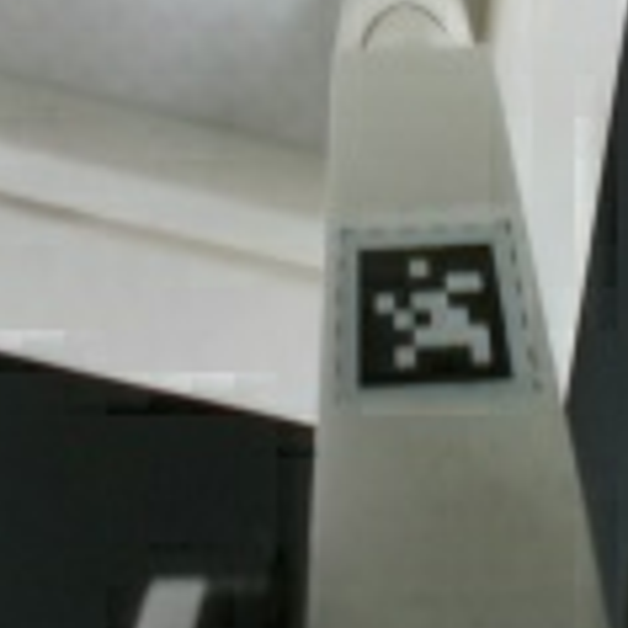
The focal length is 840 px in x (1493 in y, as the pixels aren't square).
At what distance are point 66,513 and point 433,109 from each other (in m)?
0.166

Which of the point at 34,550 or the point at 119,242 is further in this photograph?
the point at 34,550

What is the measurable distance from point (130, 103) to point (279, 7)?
1.60 inches

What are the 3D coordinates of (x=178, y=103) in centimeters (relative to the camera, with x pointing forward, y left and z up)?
(21.9, 3.5, 3.0)

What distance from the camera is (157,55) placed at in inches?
8.54

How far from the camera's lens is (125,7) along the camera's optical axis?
0.214 metres

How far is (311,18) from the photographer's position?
0.695ft

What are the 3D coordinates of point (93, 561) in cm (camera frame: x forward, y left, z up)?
(25.6, 6.3, -4.0)

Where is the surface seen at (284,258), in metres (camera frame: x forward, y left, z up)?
(0.198, 0.007, 0.007)

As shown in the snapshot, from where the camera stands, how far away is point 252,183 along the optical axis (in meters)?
0.203

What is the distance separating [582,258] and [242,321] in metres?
0.082

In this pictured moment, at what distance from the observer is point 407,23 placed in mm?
188

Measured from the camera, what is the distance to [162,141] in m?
0.210

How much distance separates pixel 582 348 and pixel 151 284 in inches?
4.59

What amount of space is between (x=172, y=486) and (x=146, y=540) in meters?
0.013

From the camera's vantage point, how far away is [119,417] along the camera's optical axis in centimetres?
24.4

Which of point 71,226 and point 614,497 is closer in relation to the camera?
point 71,226

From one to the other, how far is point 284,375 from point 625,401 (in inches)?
3.93

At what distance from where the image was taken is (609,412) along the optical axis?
0.771ft

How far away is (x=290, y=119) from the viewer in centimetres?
21.8
